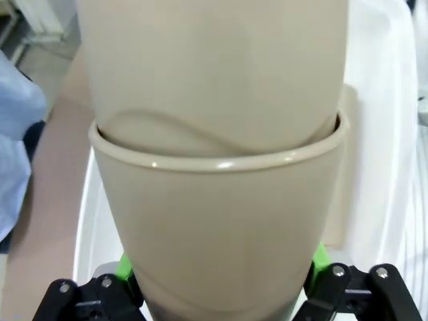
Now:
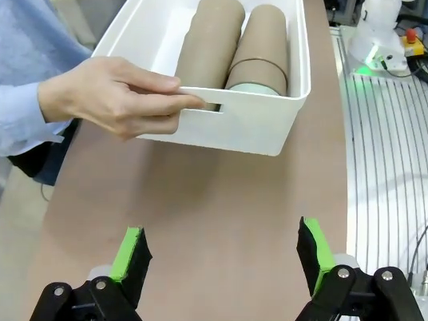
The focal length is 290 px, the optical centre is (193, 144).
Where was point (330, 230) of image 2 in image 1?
out of view
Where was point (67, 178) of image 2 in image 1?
[12, 285]
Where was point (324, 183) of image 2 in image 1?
hidden
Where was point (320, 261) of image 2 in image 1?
on the gripper
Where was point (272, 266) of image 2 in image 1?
out of view
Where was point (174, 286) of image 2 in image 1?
out of view
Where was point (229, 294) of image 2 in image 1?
out of view
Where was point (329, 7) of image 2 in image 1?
hidden
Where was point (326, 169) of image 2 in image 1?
hidden
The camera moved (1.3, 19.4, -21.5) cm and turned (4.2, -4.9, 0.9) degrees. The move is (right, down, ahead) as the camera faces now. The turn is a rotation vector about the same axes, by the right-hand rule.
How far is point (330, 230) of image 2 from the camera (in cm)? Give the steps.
Match in image 1: out of view, so can't triangulate
Depth ≈ 47.2 cm
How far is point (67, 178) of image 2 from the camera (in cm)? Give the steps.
Match in image 1: (12, 285)
Lens distortion: too large to triangulate
Depth ≈ 59.7 cm
